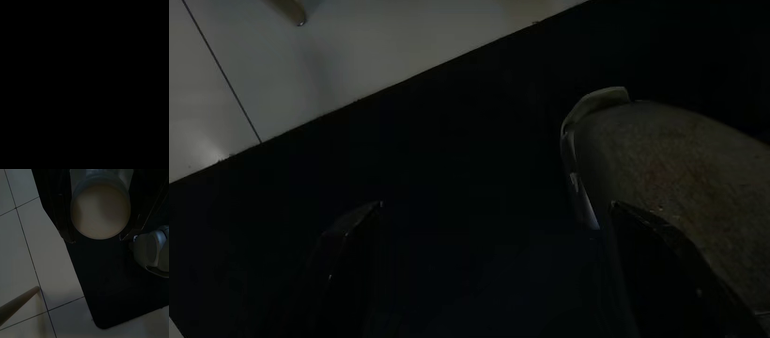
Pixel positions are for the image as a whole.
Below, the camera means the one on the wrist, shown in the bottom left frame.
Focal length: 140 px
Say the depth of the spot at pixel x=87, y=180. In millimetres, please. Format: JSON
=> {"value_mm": 70}
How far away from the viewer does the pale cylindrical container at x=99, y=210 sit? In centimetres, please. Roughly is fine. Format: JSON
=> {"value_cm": 8}
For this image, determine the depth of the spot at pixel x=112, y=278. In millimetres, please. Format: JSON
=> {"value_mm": 488}
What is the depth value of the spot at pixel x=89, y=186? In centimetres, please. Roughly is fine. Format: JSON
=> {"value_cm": 7}
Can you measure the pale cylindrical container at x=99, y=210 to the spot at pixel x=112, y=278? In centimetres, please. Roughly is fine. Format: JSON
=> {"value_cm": 44}
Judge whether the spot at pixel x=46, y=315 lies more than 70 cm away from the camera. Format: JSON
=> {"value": false}
